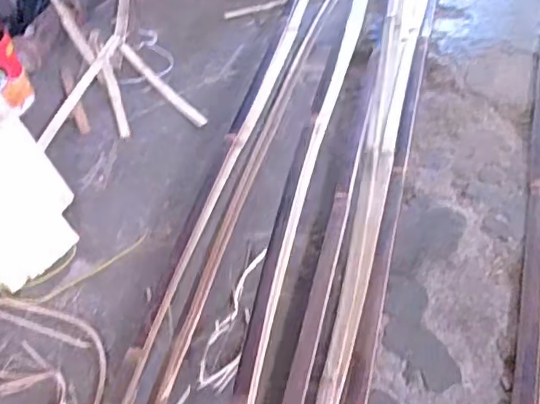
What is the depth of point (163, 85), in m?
1.139
